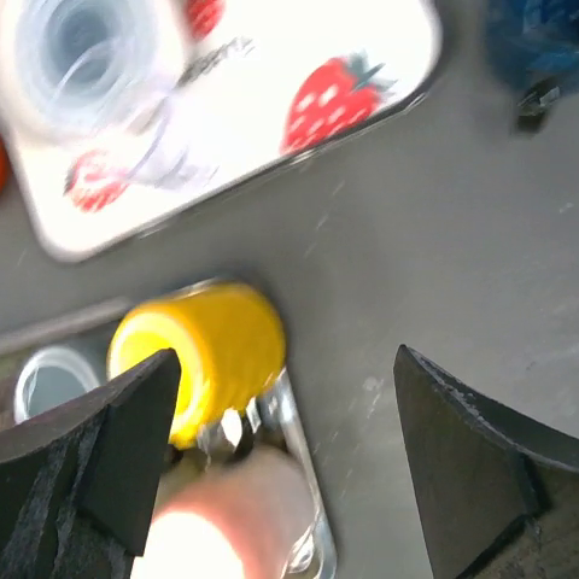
(1) To line up the gripper with the blue mug seen at column 549, row 47, which way, right or left, should the gripper be moved in the camera's view?
Solution: Right.
(2) If the photo were rotated 180 degrees, which side of the yellow mug seen at column 222, row 328 would the blue mug seen at column 549, row 47 be on, right or left?
Solution: Left.
